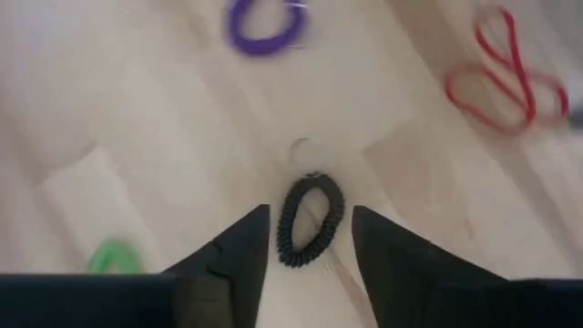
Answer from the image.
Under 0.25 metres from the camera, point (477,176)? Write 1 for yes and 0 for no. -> 1
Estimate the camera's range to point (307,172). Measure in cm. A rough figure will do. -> About 18 centimetres.
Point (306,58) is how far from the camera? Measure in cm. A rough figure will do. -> Depth: 19 centimetres.
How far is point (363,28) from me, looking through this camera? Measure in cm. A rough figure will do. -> The depth is 19 centimetres.
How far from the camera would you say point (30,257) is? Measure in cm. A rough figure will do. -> 18 centimetres.
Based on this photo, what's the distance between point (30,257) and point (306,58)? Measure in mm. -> It's about 210 millimetres.
